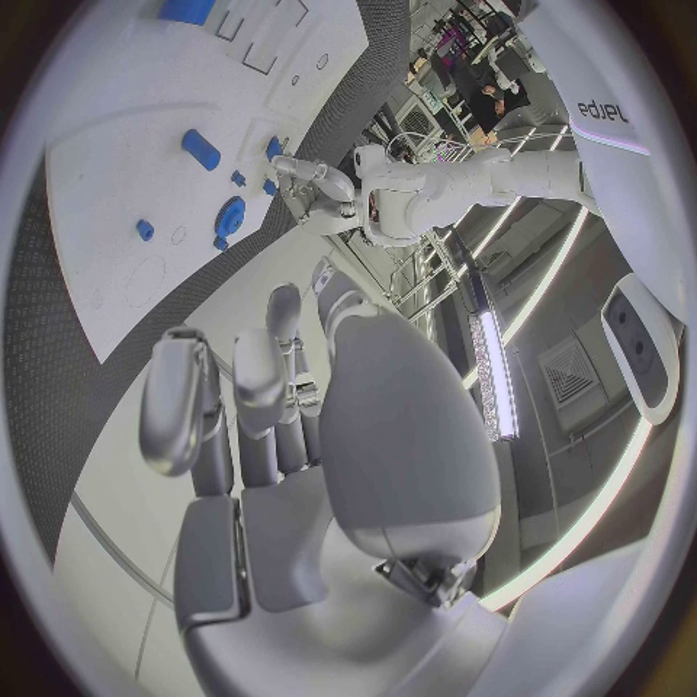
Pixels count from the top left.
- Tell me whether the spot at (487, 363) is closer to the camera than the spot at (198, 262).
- No.
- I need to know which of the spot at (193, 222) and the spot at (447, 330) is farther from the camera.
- The spot at (447, 330).
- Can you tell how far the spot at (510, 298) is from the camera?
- 2208 mm.
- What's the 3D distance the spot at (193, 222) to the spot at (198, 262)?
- 83 mm.
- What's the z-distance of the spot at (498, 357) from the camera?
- 507 mm.
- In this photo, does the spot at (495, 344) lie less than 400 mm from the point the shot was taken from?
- No.
